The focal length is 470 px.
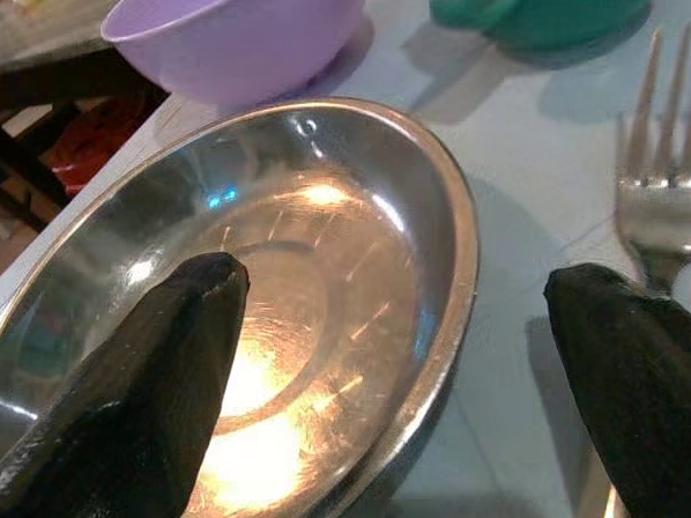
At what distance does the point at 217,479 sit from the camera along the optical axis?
12.6 cm

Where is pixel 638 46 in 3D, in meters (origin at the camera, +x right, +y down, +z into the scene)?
(0.101, -0.073, 0.158)

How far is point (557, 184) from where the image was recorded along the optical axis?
0.138m

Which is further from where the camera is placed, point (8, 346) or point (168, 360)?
point (8, 346)

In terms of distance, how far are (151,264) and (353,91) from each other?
0.383ft

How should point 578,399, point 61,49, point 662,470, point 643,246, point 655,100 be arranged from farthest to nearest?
1. point 61,49
2. point 655,100
3. point 643,246
4. point 578,399
5. point 662,470

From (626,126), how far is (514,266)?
0.060m

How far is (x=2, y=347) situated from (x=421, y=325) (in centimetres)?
13.8

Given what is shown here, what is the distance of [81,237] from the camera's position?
0.179m

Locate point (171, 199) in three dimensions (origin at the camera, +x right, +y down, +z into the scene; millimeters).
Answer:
(-70, -24, 190)

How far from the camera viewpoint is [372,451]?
0.083m

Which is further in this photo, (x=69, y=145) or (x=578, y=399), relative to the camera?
(x=69, y=145)

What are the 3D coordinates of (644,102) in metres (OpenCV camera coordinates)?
(0.091, -0.047, 0.140)

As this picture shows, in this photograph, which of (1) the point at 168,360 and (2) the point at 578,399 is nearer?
(1) the point at 168,360

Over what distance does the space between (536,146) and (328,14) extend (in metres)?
0.108

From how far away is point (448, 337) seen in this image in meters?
0.088

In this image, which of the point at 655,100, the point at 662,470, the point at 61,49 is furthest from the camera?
the point at 61,49

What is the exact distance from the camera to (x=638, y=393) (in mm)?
69

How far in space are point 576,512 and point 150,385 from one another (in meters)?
0.082

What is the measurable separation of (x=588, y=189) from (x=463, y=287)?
6.6cm

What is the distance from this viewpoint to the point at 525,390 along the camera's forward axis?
10.6cm

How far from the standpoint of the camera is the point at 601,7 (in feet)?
0.486

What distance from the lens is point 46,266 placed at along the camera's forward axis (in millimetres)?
172
